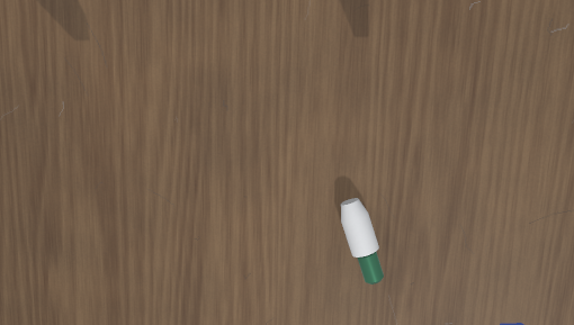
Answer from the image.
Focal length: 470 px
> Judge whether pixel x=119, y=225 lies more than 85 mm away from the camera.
Yes.
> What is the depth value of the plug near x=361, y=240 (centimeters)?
18.5
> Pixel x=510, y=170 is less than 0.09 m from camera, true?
No.
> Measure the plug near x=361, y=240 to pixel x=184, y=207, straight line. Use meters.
0.077
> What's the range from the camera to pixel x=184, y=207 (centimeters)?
20.5
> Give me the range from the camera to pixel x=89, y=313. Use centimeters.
21.7
